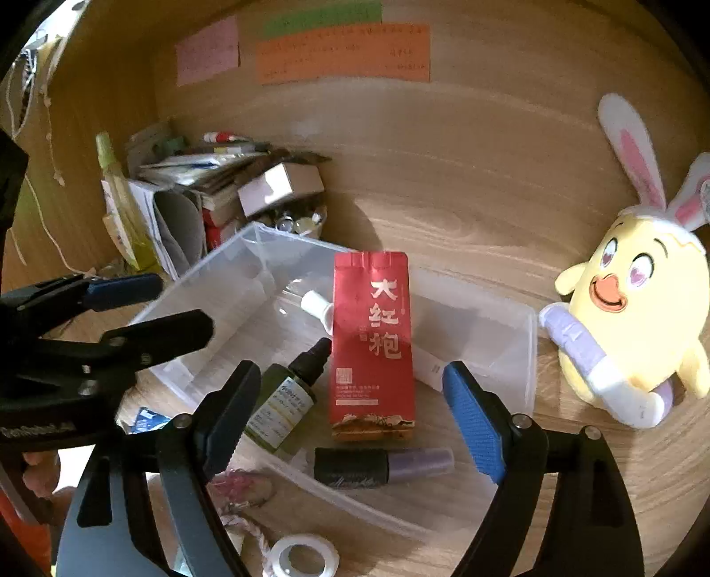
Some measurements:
1. Tell me how wide the red packet is. I need it in meters. No need to be exact.
Around 0.05 m, I'd say.
2. depth of the red packet
I need it in meters. No need to be exact.
Around 0.17 m.
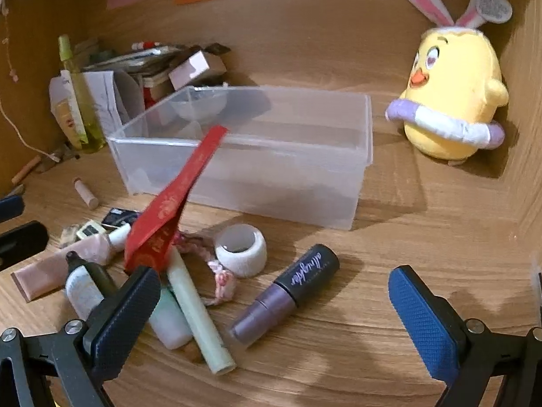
3. Tell me how wide the white tape roll is. I need it in meters. No need to be exact.
Around 0.04 m, I'd say.
4. depth of the pale green tube
I need it in meters. No need to be exact.
Around 0.13 m.
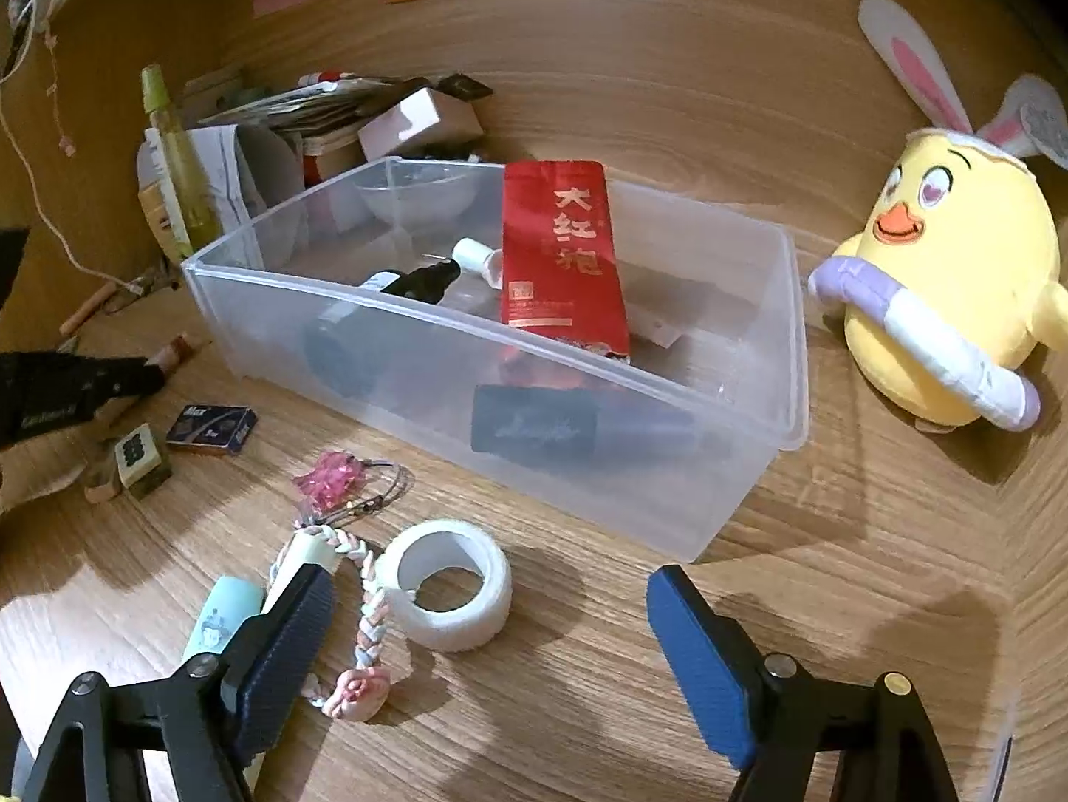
5. Tell me how wide the tape roll at pixel (432, 548) is. I need it in meters. No need to be exact.
Around 0.04 m, I'd say.
6. depth of the tape roll at pixel (432, 548)
I need it in meters. No need to be exact.
Around 0.14 m.
